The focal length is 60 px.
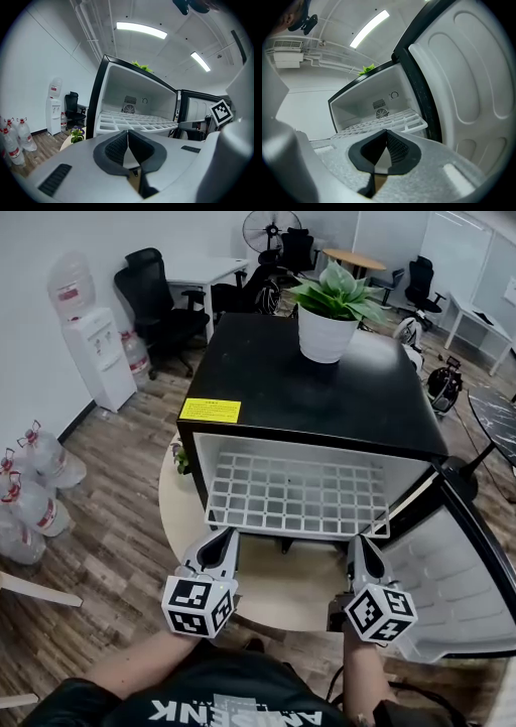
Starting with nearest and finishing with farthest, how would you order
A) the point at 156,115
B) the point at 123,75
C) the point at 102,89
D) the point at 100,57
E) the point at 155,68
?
the point at 102,89
the point at 123,75
the point at 156,115
the point at 100,57
the point at 155,68

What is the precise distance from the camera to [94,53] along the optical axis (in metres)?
1.782

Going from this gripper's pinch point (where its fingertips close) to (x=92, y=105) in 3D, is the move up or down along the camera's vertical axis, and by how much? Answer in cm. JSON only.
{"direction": "up", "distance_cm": 4.2}

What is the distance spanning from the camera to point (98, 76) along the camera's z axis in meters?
0.149

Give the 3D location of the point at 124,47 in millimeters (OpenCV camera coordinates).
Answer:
(-119, -2590, 2305)

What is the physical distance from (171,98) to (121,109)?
0.320 metres

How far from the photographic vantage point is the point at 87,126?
0.140 metres

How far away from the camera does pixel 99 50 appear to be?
65.71 inches

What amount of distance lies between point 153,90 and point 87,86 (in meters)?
3.068

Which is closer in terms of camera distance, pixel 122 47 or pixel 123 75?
pixel 123 75

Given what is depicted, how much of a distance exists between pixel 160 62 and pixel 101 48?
3.123m

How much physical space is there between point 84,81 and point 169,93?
2954 millimetres

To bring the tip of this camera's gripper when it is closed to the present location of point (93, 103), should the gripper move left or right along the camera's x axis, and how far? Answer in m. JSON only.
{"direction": "left", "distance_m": 0.099}

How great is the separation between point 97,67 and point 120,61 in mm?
3630

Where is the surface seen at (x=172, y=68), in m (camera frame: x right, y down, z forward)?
(2.728, -1.951, 2.845)

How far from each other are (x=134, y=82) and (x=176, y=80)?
17.249 ft

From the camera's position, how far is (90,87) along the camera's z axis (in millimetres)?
2763

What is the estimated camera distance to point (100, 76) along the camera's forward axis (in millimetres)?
151

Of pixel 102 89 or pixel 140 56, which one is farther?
pixel 140 56

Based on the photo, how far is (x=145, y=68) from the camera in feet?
1.188

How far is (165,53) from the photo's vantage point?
2.043 metres

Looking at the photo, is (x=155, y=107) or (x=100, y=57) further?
(x=100, y=57)

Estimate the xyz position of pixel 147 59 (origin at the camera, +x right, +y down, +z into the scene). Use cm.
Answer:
(111.8, -232.2, 283.1)

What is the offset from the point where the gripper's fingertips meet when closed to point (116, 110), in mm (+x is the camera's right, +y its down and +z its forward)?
(-80, 7, 265)

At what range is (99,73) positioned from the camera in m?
0.149

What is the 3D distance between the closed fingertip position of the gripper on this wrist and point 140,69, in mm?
189

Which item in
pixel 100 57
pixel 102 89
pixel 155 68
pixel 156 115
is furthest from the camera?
pixel 155 68
